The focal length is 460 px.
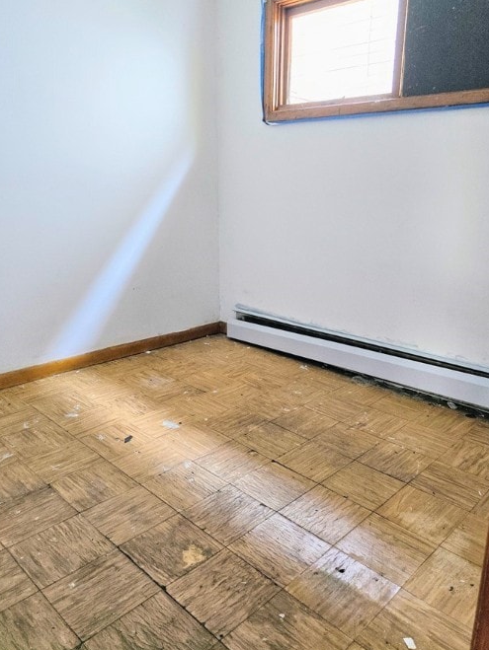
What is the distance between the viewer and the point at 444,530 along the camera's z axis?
1.39 metres

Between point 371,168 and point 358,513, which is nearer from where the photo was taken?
point 358,513

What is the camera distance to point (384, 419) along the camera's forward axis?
6.77ft

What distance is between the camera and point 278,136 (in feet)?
8.84

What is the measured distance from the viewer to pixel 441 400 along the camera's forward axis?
2.22 metres

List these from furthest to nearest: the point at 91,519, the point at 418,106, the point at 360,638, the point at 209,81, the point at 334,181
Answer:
the point at 209,81, the point at 334,181, the point at 418,106, the point at 91,519, the point at 360,638

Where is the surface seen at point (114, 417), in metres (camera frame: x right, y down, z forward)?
(-0.59, 0.42, 2.10)

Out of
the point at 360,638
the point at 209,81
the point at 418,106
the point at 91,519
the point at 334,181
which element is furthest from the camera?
the point at 209,81

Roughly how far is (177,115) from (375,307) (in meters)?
1.68

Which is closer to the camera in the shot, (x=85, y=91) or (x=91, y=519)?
(x=91, y=519)

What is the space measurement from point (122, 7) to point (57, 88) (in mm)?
611

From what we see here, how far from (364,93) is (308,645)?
2364 mm

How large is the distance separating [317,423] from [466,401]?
2.37ft

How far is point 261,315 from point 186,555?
6.13ft

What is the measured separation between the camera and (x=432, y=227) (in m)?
2.17

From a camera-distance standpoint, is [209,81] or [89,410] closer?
[89,410]

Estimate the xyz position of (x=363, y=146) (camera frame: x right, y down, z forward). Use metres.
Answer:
(0.61, -0.92, 2.33)

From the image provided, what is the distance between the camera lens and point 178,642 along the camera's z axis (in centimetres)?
106

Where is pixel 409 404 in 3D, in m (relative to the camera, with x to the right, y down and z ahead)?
(0.80, 0.39, 2.20)

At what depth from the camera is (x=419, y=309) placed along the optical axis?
2282mm

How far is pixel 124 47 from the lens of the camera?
2505mm

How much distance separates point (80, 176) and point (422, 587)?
238cm

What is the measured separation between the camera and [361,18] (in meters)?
2.30
